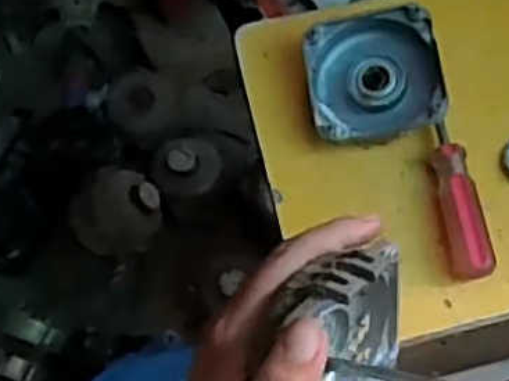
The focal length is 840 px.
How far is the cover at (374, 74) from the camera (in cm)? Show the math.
Edge pixels: (307, 90), (440, 61)
Actual span ≈ 8.6 cm
Span in the image = √((440 − 307)² + (90 − 61)²) = 136 px
Depth = focal length × actual span / span in the image = 840 × 8.6 / 136 = 53.1 cm
